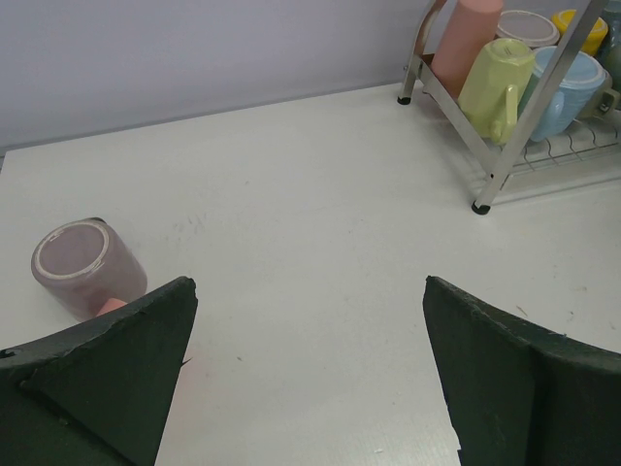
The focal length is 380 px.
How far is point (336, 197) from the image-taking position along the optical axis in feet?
1.750

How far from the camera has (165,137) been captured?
24.11 inches

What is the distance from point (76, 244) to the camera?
378 mm

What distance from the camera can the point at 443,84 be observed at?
581 millimetres

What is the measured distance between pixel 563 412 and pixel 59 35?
678 millimetres

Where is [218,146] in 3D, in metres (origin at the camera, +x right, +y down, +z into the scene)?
(-0.145, -0.143, 0.598)

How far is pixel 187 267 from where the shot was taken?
0.463 m

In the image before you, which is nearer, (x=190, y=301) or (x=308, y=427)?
(x=190, y=301)

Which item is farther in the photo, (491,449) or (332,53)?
(332,53)

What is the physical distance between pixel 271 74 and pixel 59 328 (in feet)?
1.642

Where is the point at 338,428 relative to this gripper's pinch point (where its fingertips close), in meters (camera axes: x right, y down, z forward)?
(0.026, 0.163, 0.209)

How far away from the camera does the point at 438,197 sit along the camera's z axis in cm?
53.6

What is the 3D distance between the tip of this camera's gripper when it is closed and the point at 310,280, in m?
0.307

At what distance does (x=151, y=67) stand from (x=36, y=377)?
25.04 inches

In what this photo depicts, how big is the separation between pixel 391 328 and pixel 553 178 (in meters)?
0.360

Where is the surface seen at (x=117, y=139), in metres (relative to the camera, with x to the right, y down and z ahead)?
(-0.311, -0.157, 0.609)

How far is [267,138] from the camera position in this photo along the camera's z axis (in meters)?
0.610

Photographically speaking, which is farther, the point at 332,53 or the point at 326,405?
the point at 332,53

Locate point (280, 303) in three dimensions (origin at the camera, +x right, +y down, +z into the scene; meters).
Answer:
(-0.034, 0.076, 0.435)

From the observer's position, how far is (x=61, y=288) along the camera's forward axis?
1.163ft

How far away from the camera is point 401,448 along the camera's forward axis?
13.72 inches

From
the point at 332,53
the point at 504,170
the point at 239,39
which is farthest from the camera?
the point at 332,53

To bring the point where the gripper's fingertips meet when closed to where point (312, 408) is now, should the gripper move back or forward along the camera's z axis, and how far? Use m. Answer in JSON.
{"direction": "forward", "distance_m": 0.219}

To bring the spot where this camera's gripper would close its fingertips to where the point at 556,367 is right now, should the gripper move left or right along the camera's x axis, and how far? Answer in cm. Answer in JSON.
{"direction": "right", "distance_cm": 4.4}

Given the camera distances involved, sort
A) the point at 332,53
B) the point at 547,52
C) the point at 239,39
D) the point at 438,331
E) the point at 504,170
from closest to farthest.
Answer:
the point at 438,331
the point at 504,170
the point at 547,52
the point at 239,39
the point at 332,53

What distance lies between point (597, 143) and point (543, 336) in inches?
27.02

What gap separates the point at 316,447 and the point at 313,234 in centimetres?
24.6
